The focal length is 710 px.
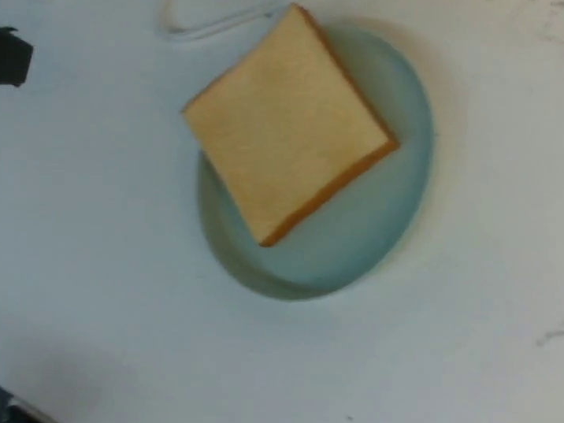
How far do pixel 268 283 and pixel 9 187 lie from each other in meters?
0.355

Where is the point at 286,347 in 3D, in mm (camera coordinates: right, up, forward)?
(3, -90, 470)

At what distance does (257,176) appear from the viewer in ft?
1.555

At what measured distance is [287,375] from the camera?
463mm

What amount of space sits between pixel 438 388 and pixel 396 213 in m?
0.110

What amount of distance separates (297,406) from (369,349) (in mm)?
63

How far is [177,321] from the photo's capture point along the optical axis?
21.02 inches

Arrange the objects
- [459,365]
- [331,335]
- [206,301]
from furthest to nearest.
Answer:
[206,301], [331,335], [459,365]

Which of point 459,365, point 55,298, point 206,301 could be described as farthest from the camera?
point 55,298

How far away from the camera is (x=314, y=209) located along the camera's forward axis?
0.473m

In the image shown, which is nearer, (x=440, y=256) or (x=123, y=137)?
(x=440, y=256)

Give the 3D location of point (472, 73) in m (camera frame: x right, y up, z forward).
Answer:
(0.120, 0.087, 0.446)

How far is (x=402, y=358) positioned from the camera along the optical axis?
0.418 metres

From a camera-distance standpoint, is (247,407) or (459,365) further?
(247,407)

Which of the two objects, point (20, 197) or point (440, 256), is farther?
point (20, 197)

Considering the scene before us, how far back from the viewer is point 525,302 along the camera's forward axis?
383mm

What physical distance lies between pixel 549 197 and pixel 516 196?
0.019 metres

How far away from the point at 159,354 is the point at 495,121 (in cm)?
29.4

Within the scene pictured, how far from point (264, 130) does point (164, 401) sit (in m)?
0.209

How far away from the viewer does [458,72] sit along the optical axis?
0.452 metres

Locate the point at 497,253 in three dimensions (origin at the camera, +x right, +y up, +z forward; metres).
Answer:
(0.124, -0.024, 0.401)

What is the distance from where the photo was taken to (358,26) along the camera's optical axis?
482 millimetres

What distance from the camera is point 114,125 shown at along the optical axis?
64.4 cm
